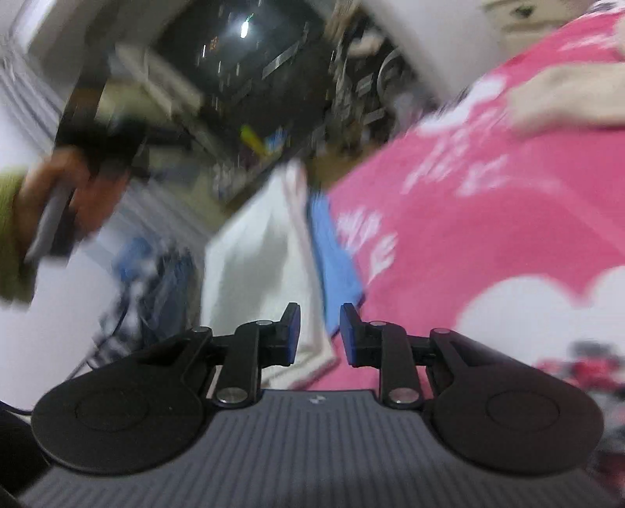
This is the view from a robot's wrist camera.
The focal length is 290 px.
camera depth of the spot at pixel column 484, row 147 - 29.1 centimeters.
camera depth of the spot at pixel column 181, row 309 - 44.8 centimeters.
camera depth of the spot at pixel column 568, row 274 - 13.5 centimeters.
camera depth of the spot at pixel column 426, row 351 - 8.4 centimeters.
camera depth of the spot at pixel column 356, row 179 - 47.5 centimeters.
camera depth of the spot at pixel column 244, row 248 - 40.8 centimeters.
